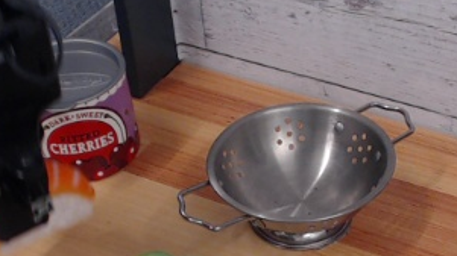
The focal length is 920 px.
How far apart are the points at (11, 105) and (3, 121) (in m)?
0.008
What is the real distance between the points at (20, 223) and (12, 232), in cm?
1.0
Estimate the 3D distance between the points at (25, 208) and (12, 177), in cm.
1.4
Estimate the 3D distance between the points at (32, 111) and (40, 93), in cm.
0.9
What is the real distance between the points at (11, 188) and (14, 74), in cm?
4.9
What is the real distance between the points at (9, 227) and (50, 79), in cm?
7.0
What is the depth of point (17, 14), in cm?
38.2
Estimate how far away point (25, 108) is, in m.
0.405
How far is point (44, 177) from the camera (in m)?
0.412
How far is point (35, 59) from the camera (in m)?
0.394
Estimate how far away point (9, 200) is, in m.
0.406
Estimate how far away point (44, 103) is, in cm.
41.1
